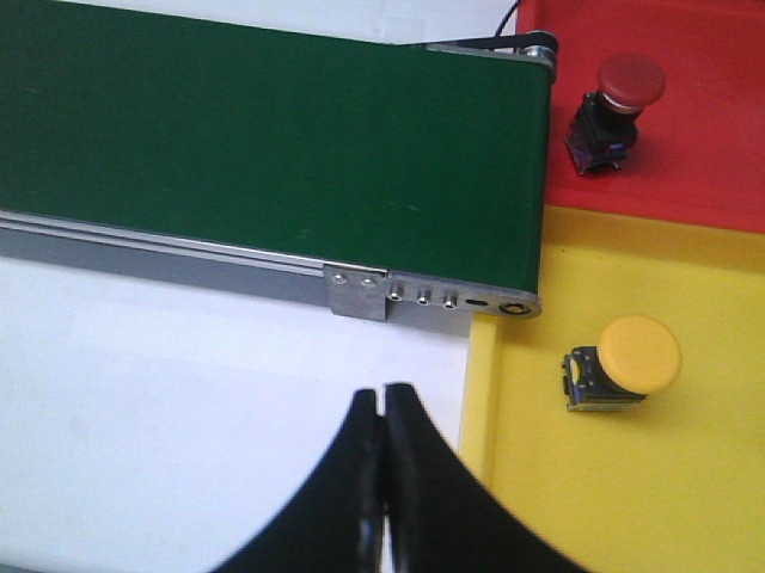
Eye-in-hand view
### In this wrist-cam shot, should you move up or down to point straight at the yellow tray at (652,488)?
Down

### left or right for the yellow tray at (652,488)
Right

### Compute the lateral displacement of the yellow-capped button at (638,351) from the center of the fingertips.
Right 117 mm

### From the camera, how far is the yellow tray at (652,488)?
324 mm

### How far ahead of your fingertips is the red plastic tray at (695,170), counting only the way the gripper faces?
309 mm

### Determine the axial distance between the fingertips and the yellow-capped button at (638,351).
148 mm

